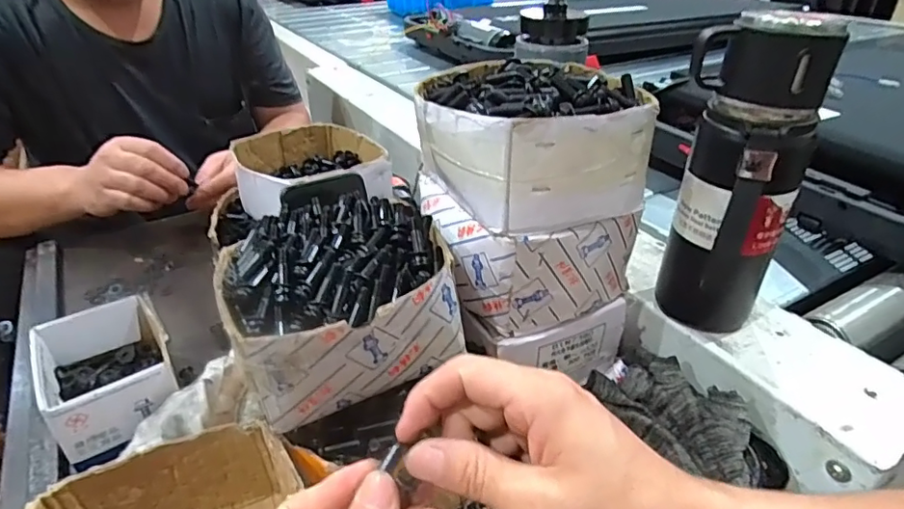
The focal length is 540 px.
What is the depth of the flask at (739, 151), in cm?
39.9
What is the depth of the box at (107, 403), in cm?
45.3
